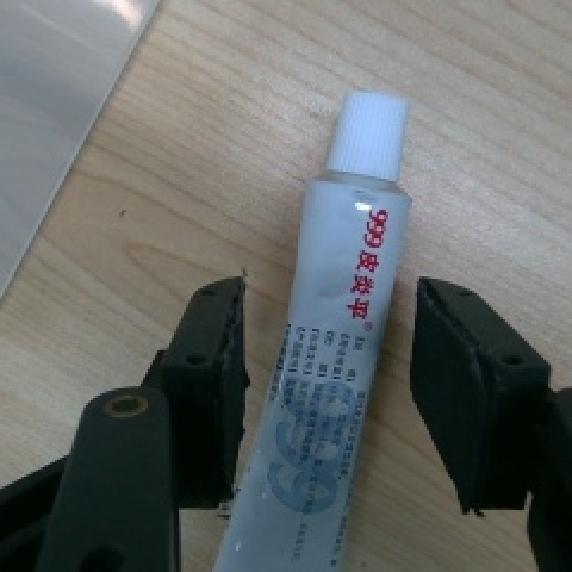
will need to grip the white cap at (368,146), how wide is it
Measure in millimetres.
Something like 13 mm.
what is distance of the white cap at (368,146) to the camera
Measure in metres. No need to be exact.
Somewhere near 0.11 m.
